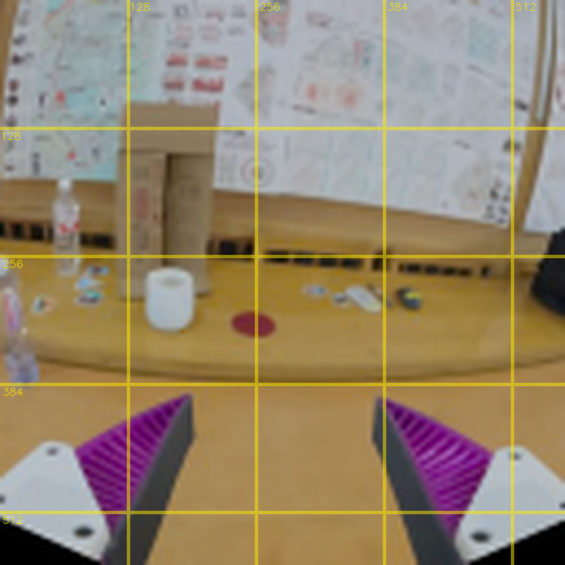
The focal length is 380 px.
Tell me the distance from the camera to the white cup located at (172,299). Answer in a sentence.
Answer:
The depth is 67.5 cm.
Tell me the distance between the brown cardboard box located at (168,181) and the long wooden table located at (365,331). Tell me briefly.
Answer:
Straight line: 56.0 cm.
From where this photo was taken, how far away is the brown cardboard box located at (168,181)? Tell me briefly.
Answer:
Somewhere near 83.6 cm.
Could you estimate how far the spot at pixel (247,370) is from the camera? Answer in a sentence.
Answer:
The spot at pixel (247,370) sits about 68.2 cm away.
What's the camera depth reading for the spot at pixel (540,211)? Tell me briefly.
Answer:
119.1 cm from the camera.
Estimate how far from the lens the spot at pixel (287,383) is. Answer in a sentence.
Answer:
Its depth is about 70.8 cm.
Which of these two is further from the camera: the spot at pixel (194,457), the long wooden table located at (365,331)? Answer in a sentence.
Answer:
The long wooden table located at (365,331) is further away.
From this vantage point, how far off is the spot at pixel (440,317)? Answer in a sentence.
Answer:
It's about 93.5 cm away.
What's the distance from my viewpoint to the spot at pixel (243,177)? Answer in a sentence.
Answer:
That's 99.6 cm.
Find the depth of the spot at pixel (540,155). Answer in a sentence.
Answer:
The depth is 108.3 cm.
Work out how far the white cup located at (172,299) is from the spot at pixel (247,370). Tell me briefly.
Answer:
Roughly 18.4 cm in a straight line.
